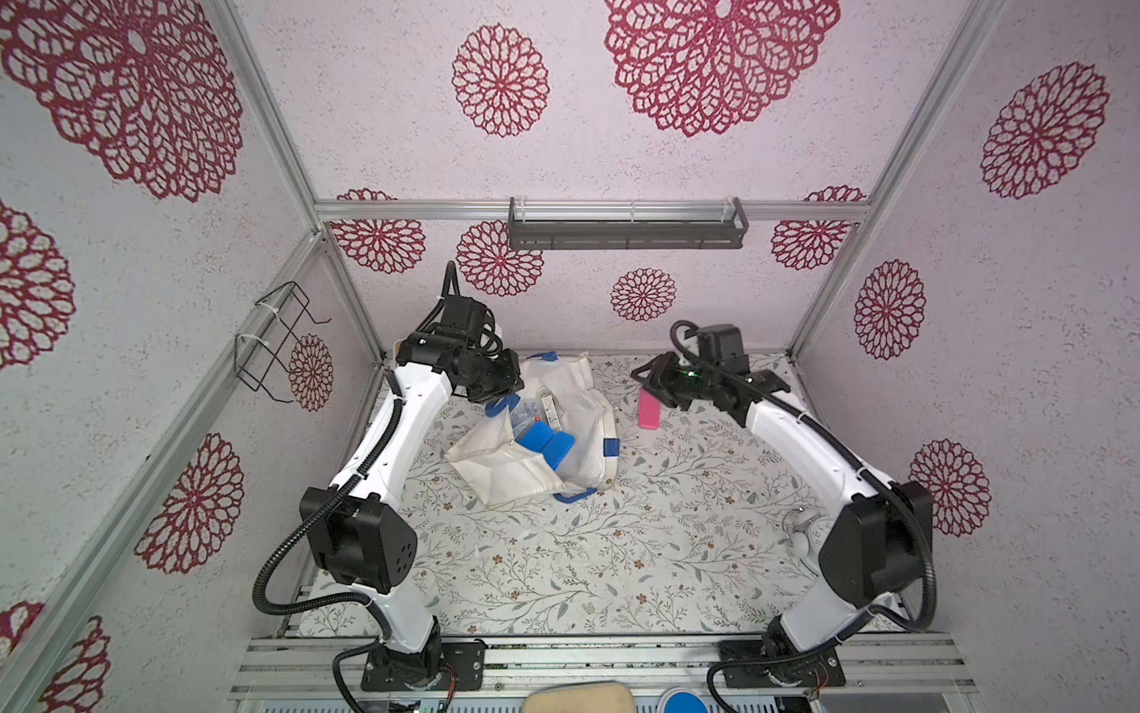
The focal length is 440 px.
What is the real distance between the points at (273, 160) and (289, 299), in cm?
26.6
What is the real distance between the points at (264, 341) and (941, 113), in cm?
126.4
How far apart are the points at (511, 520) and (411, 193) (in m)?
0.720
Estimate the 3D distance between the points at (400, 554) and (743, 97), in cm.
93.2
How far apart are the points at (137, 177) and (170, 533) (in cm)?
48.3
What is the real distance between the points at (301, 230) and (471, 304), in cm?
56.7
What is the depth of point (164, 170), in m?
0.612
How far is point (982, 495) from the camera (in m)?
0.729
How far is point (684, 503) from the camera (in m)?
0.957
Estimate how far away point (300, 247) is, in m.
0.925
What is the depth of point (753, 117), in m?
0.830
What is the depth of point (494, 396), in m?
0.742
